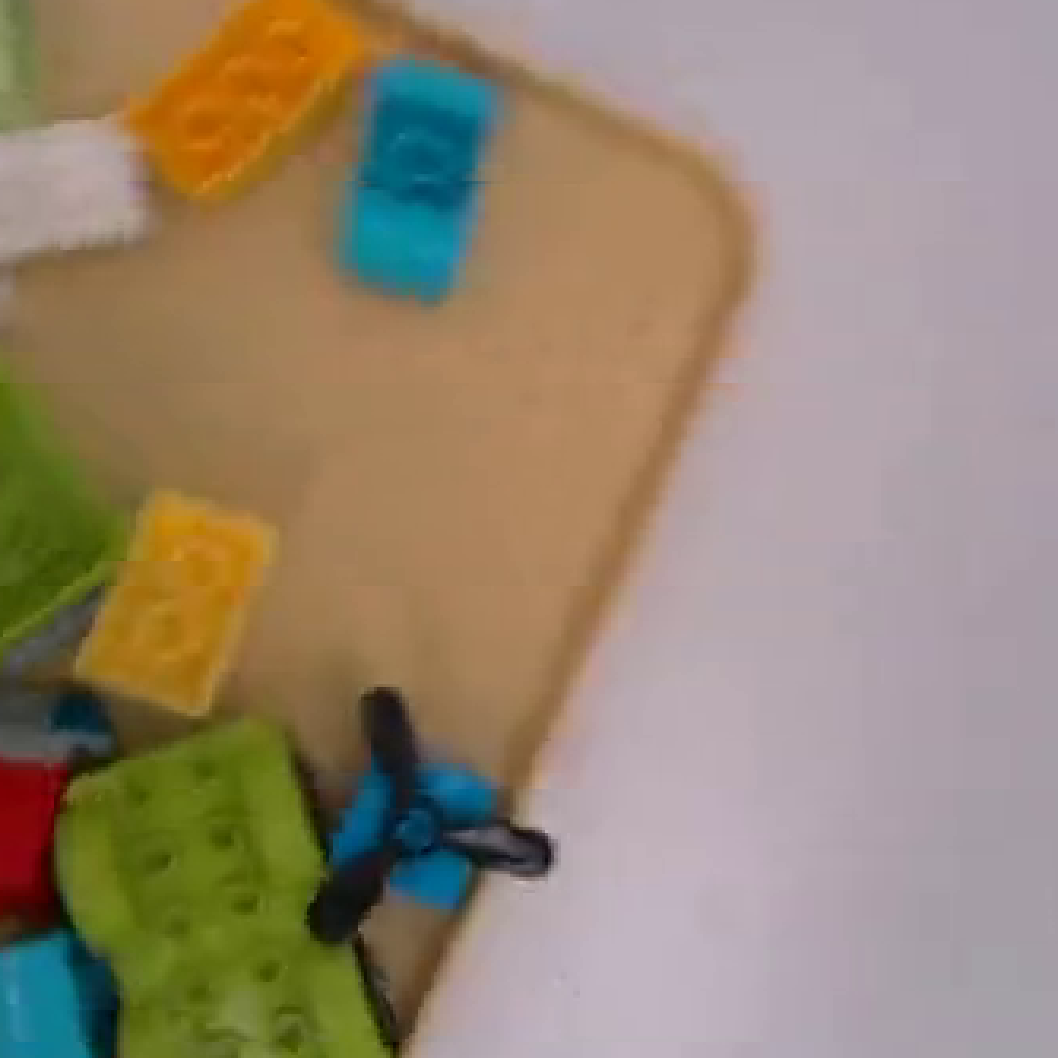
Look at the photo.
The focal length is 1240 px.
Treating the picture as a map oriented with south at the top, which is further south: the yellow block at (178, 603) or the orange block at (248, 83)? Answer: The orange block.
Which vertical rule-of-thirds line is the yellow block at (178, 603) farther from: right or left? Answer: Right.
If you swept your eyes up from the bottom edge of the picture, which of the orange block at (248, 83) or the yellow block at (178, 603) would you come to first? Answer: The yellow block.
